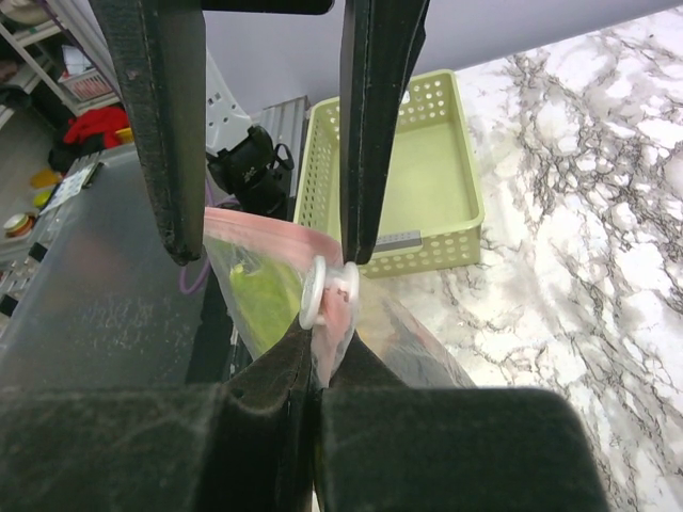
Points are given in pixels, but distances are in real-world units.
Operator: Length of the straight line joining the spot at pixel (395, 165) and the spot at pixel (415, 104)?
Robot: ~10.3cm.
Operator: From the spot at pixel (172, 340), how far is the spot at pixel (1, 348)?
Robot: ~33.0cm.
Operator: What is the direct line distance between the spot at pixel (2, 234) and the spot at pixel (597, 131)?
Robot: ~255.4cm.
